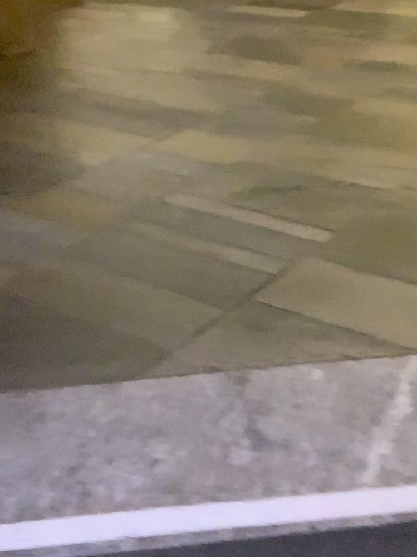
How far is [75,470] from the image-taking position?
1240 millimetres

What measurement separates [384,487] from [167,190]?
44.3 inches

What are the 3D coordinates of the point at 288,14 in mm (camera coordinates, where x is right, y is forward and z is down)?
(352, 3881, -1164)

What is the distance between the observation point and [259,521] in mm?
1122

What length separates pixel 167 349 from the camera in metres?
1.50

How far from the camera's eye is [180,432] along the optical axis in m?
1.30

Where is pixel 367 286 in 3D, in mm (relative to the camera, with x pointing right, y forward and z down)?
(292, 1630, 15)

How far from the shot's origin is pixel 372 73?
2951 mm

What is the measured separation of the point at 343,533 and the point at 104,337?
0.59 metres

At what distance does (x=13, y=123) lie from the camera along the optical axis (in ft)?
8.81

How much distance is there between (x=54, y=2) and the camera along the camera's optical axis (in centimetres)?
422

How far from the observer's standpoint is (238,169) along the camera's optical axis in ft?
7.25

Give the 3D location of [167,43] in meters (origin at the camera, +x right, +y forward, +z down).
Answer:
(-0.16, 3.47, -0.92)

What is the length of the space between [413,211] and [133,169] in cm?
74

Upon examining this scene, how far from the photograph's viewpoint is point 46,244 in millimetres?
1899
